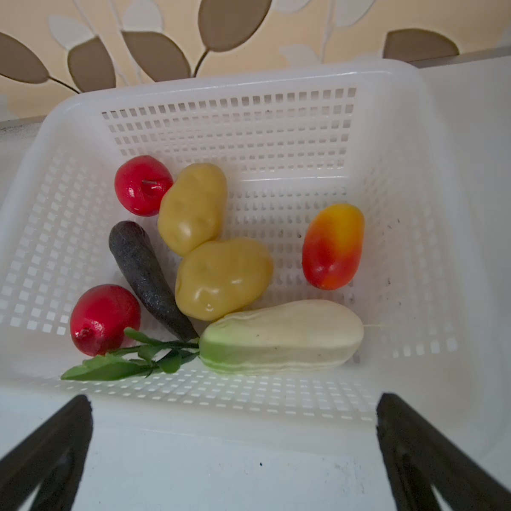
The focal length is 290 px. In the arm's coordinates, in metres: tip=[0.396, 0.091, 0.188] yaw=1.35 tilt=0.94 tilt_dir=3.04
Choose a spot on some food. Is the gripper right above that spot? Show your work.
Food: pixel (226, 272)
Where the gripper would land: (255, 407)
Error right in the picture ~ -0.023 m
Error up in the picture ~ 0.092 m
Picture right, in the arm's axes = (cos(yaw), sin(yaw)) = (cos(1.35), sin(1.35)) = (0.219, 0.976)
Picture up, in the arm's axes = (-sin(yaw), cos(yaw)) = (-0.976, 0.219)
Move = error right * picture right + error up * picture up = -0.023 * (0.219, 0.976) + 0.092 * (-0.976, 0.219) = (-0.095, -0.002) m
Target = tip + move = (0.396, 0.091) + (-0.095, -0.002) = (0.301, 0.089) m
Length of the move = sqrt((-0.095)**2 + (-0.002)**2) = 0.095 m
Lined up (within 0.02 m)? 0.095 >= 0.02, so no
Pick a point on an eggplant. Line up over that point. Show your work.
Eggplant: pixel (129, 243)
Where the gripper would land: (255, 407)
Error right in the picture ~ -0.125 m
Error up in the picture ~ 0.136 m
Picture right, in the arm's axes = (cos(yaw), sin(yaw)) = (cos(1.35), sin(1.35)) = (0.219, 0.976)
Picture up, in the arm's axes = (-sin(yaw), cos(yaw)) = (-0.976, 0.219)
Move = error right * picture right + error up * picture up = -0.125 * (0.219, 0.976) + 0.136 * (-0.976, 0.219) = (-0.160, -0.092) m
Target = tip + move = (0.396, 0.091) + (-0.160, -0.092) = (0.236, -0.001) m
Length of the move = sqrt((-0.160)**2 + (-0.092)**2) = 0.185 m
Lined up to begin with (within 0.02 m)? 0.185 >= 0.02, so no
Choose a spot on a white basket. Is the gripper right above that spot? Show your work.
White basket: pixel (325, 135)
Where the gripper would land: (255, 407)
Error right in the picture ~ 0.076 m
Error up in the picture ~ 0.223 m
Picture right, in the arm's axes = (cos(yaw), sin(yaw)) = (cos(1.35), sin(1.35)) = (0.219, 0.976)
Picture up, in the arm's axes = (-sin(yaw), cos(yaw)) = (-0.976, 0.219)
Move = error right * picture right + error up * picture up = 0.076 * (0.219, 0.976) + 0.223 * (-0.976, 0.219) = (-0.201, 0.123) m
Target = tip + move = (0.396, 0.091) + (-0.201, 0.123) = (0.195, 0.214) m
Length of the move = sqrt((-0.201)**2 + 0.123**2) = 0.236 m
Lined up (within 0.02 m)? 0.236 >= 0.02, so no
